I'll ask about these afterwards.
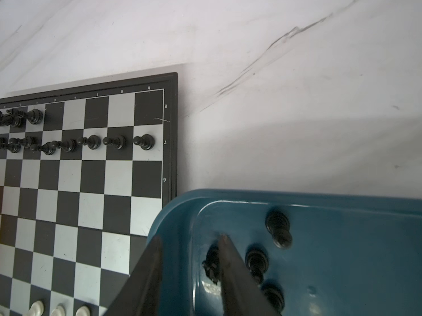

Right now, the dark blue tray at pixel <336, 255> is 14.2cm from the gripper tips.
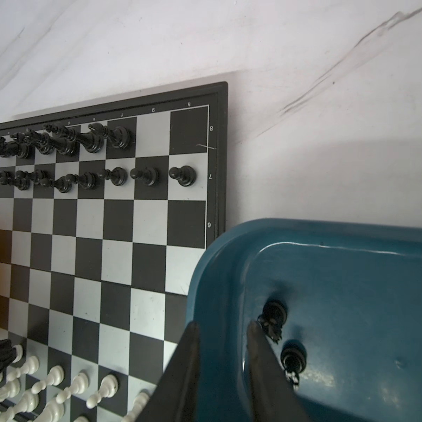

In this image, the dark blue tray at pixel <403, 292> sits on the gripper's right.
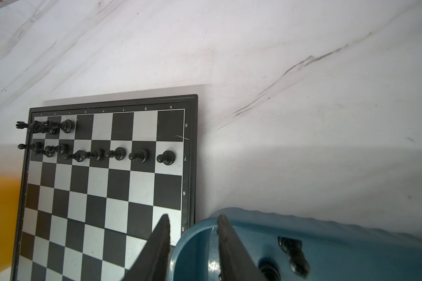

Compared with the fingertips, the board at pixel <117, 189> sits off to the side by 9.4cm to the left.
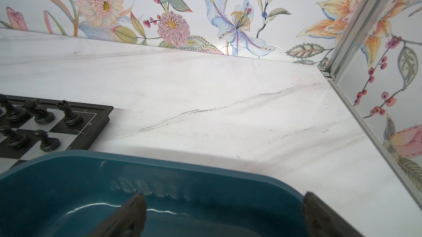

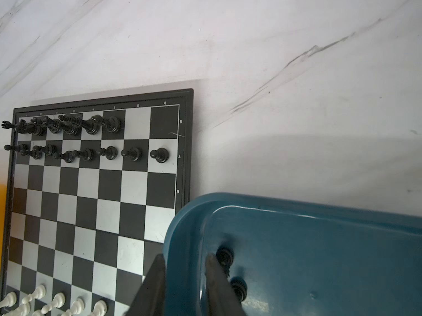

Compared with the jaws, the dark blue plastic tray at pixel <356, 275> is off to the right.
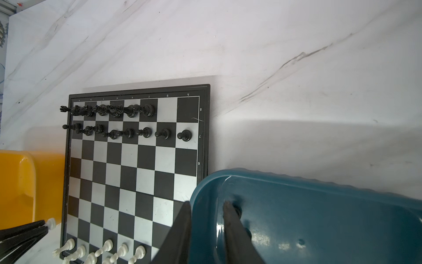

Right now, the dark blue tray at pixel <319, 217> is 16.1cm from the gripper tips.
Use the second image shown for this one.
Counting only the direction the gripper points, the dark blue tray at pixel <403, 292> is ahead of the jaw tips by 4.7cm.
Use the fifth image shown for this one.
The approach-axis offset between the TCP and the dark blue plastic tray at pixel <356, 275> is 3.5cm.
